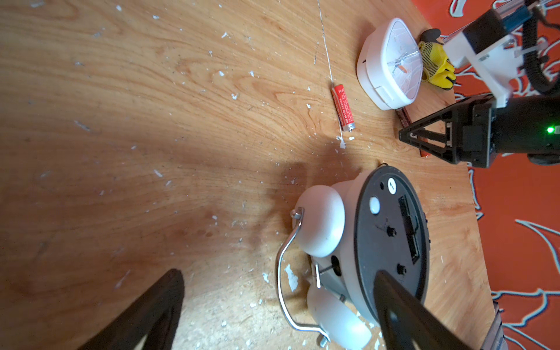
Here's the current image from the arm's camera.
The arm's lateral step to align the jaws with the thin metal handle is 0.9 cm right.
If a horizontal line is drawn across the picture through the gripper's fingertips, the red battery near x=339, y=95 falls above it.
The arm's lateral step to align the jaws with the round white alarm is 13.7 cm right.
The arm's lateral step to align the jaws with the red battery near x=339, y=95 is 6.2 cm right.
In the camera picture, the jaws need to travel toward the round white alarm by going up.
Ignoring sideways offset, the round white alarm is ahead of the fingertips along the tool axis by 22.3 cm.
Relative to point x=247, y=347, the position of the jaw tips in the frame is higher.
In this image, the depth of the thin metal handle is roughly 13.9 cm.
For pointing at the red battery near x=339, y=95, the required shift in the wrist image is up.
